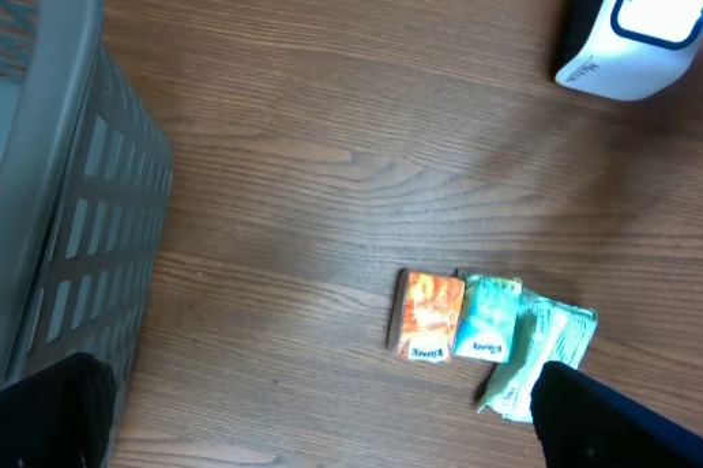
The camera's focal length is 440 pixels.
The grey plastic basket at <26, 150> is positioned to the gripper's left.
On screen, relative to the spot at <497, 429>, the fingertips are higher.
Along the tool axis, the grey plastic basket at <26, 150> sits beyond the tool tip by 4.1 cm.
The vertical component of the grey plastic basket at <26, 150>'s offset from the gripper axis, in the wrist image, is 3.9 cm up.
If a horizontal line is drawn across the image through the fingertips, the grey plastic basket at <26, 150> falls above it.
